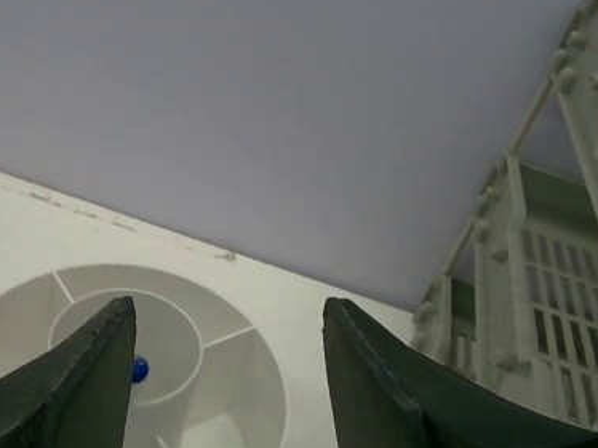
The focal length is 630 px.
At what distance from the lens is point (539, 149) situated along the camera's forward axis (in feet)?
1.33

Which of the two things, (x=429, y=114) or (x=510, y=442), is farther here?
(x=429, y=114)

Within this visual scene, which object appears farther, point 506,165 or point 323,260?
point 323,260

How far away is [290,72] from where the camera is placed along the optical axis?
0.41 meters

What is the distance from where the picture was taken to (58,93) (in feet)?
1.46

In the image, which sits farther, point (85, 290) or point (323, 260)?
point (323, 260)

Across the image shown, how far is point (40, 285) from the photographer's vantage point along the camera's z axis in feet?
0.98

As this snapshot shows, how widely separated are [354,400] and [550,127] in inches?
12.99

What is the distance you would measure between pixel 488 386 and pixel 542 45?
0.20 metres

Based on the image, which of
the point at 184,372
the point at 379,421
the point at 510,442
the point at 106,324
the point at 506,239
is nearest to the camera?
the point at 510,442

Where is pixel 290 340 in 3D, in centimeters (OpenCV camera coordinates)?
(-0.7, 8.0, 44.0)

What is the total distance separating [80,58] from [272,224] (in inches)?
7.25

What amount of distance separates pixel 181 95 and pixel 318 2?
11.4 cm

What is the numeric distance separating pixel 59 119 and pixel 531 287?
1.131ft

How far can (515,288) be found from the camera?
30.8 centimetres

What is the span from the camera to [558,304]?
1.218ft

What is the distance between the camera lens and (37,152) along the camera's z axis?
0.48 metres

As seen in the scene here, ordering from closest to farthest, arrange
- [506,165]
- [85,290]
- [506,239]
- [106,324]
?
1. [106,324]
2. [85,290]
3. [506,239]
4. [506,165]

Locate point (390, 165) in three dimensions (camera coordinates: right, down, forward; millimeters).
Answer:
(61, -40, 436)

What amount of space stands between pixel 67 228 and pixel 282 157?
0.17 metres

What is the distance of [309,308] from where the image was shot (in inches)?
18.52

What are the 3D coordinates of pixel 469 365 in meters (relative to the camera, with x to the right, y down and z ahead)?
(0.108, 0.090, 0.415)

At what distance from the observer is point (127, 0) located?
0.40 meters
